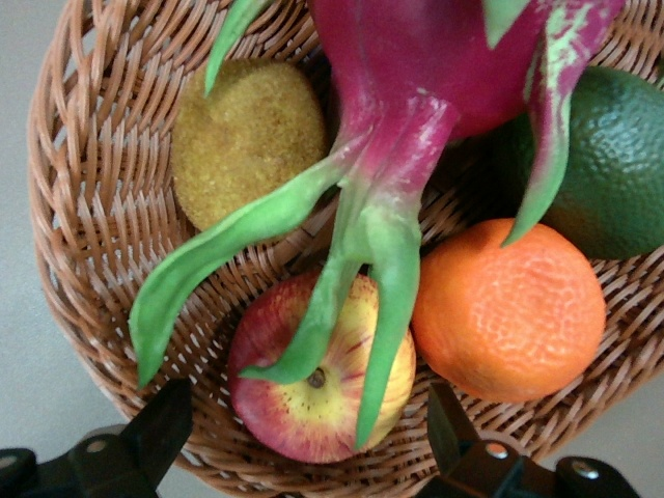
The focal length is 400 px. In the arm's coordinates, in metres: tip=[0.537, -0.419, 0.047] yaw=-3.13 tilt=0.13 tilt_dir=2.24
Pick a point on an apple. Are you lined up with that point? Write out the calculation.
Apple: pixel (305, 419)
Spot straight below the gripper: (310, 405)
Error right in the picture ≈ -0.002 m
Error up in the picture ≈ 0.008 m (measured in the arm's xy plane; from this camera angle, the point appears below the landing spot)
Picture right, in the arm's axes = (cos(yaw), sin(yaw)) = (cos(-3.13), sin(-3.13)) = (-1.000, -0.012)
Picture up, in the arm's axes = (-sin(yaw), cos(yaw)) = (0.012, -1.000)
Move = error right * picture right + error up * picture up = -0.002 * (-1.000, -0.012) + 0.008 * (0.012, -1.000) = (0.002, -0.008) m
New position = tip + move = (0.537, -0.419) + (0.002, -0.008) = (0.539, -0.427) m
Distance to move = sqrt(0.002^2 + (-0.008)^2) = 0.008 m
Lined up (within 0.02 m)? 0.008 < 0.02, so yes
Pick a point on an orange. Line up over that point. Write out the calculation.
Orange: pixel (510, 319)
Spot straight below the gripper: (310, 405)
Error right in the picture ≈ 0.069 m
Error up in the picture ≈ 0.043 m
Picture right, in the arm's axes = (cos(yaw), sin(yaw)) = (cos(-3.13), sin(-3.13)) = (-1.000, -0.012)
Picture up, in the arm's axes = (-sin(yaw), cos(yaw)) = (0.012, -1.000)
Move = error right * picture right + error up * picture up = 0.069 * (-1.000, -0.012) + 0.043 * (0.012, -1.000) = (-0.068, -0.044) m
New position = tip + move = (0.537, -0.419) + (-0.068, -0.044) = (0.469, -0.463) m
Distance to move = sqrt((-0.068)^2 + (-0.044)^2) = 0.081 m
Lined up already (within 0.02 m)? 0.081 >= 0.02, so no
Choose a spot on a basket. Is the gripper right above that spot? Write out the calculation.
Basket: pixel (109, 218)
Spot straight below the gripper: (310, 405)
Error right in the picture ≈ -0.068 m
Error up in the picture ≈ 0.080 m
Picture right, in the arm's axes = (cos(yaw), sin(yaw)) = (cos(-3.13), sin(-3.13)) = (-1.000, -0.012)
Picture up, in the arm's axes = (-sin(yaw), cos(yaw)) = (0.012, -1.000)
Move = error right * picture right + error up * picture up = -0.068 * (-1.000, -0.012) + 0.080 * (0.012, -1.000) = (0.069, -0.079) m
New position = tip + move = (0.537, -0.419) + (0.069, -0.079) = (0.606, -0.498) m
Distance to move = sqrt(0.069^2 + (-0.079)^2) = 0.105 m
Lined up (within 0.02 m)? 0.105 >= 0.02, so no
